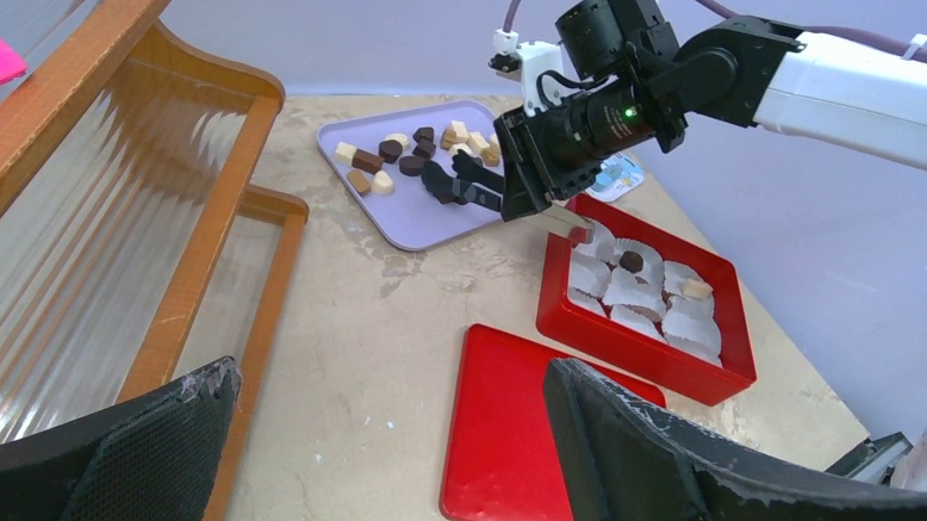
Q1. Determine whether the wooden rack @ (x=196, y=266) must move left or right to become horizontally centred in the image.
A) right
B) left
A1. A)

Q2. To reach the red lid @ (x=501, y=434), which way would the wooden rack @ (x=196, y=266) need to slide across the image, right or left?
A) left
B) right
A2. B)

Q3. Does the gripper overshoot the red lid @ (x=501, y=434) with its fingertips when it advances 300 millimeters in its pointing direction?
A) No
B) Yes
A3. B)

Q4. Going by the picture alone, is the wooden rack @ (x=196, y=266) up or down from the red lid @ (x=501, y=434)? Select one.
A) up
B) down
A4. A)

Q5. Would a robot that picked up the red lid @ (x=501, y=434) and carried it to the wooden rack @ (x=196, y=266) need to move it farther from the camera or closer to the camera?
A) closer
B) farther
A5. A)

